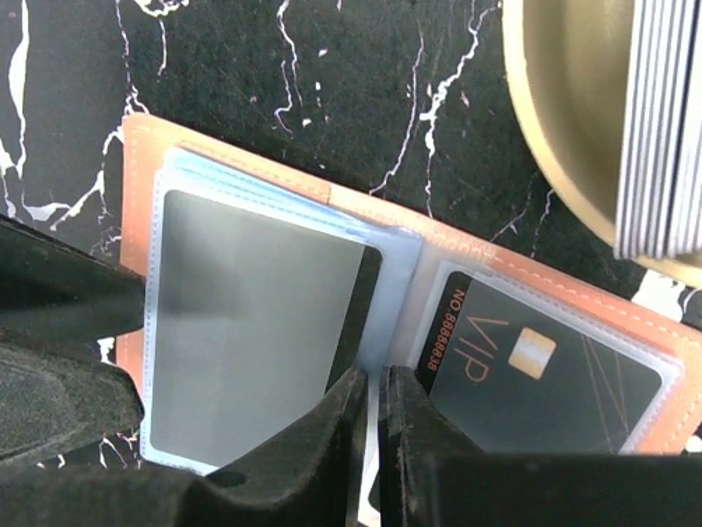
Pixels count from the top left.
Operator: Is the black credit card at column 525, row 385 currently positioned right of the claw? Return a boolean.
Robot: True
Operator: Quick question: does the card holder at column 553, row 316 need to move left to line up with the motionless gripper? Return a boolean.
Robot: True
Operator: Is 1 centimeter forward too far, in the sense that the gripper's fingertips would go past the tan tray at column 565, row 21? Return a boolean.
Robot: False
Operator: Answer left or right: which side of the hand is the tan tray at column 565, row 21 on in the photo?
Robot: Right.
